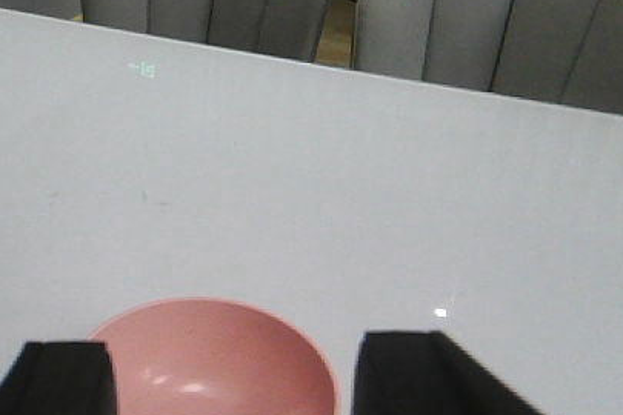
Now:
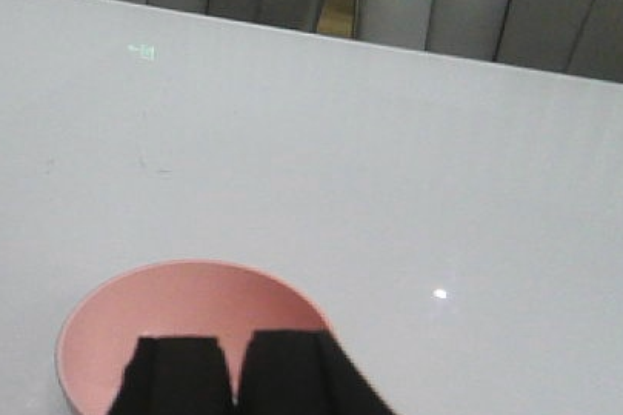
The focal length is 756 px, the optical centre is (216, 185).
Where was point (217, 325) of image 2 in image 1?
[217, 362]
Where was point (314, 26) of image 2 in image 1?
[313, 53]
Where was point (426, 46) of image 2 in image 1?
[424, 74]
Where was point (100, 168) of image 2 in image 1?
[103, 200]
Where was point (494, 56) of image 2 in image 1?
[491, 82]
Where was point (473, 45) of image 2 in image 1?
[470, 71]
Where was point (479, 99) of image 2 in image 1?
[475, 129]
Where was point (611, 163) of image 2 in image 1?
[605, 195]
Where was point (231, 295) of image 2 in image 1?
[231, 332]
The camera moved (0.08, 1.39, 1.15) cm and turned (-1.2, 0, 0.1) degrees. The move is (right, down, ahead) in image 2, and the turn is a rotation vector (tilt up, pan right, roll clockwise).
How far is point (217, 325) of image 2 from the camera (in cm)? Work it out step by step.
In image 1: (217, 362)
Lens distortion: small
Corrected for the turn = (217, 362) rotated by (1.2, 0, -0.1) degrees = (217, 345)
Parallax in y = 345 − 325 = 20 px
Pixels from centre = 345 − 185 = 160 px
Depth = (focal length × move down − pixels from centre × move ahead) / parallax = (756 × 1.39 − 160 × 1.15) / 20 = (1050.84 − 184) / 20 = 866.84 / 20 = 43.3 cm
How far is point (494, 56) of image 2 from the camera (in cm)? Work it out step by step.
In image 1: (491, 82)
Lens distortion: small
Corrected for the turn = (491, 82) rotated by (1.2, 0, -0.1) degrees = (492, 65)
Parallax in y = 65 − 56 = 9 px, too small to triangulate
Estimated depth ≈ 126.8 cm
